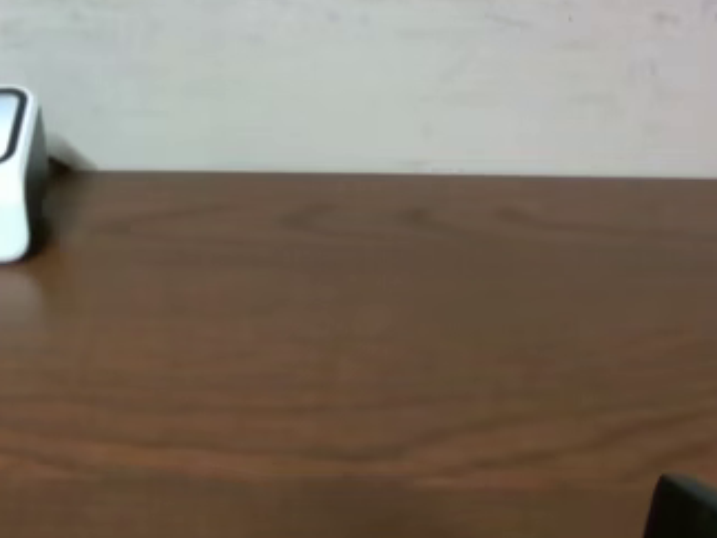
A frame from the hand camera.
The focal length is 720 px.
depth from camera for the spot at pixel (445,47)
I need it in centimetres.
Approx. 56.3 cm
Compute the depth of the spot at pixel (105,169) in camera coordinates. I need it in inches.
Approx. 23.2 in
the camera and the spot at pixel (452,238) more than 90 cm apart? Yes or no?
No
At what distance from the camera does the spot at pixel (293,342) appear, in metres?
Approx. 0.404 m
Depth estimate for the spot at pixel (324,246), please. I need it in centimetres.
Approx. 50.2 cm
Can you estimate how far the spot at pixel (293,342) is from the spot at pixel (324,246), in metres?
Approx. 0.113 m
